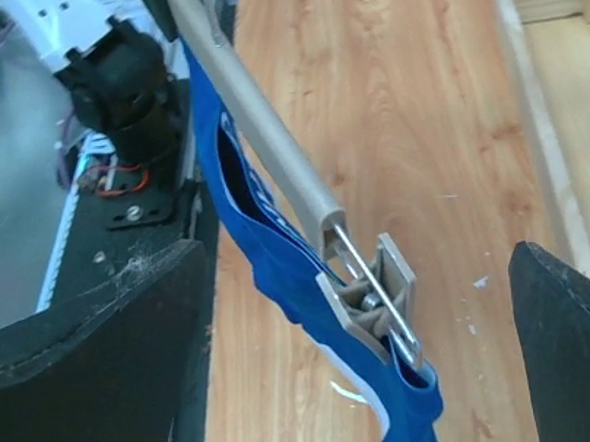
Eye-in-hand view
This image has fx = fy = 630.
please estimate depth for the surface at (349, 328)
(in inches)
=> 7.9
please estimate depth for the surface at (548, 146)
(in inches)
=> 19.6
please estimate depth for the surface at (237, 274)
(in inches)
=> 22.4
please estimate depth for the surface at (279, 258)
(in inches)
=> 10.9
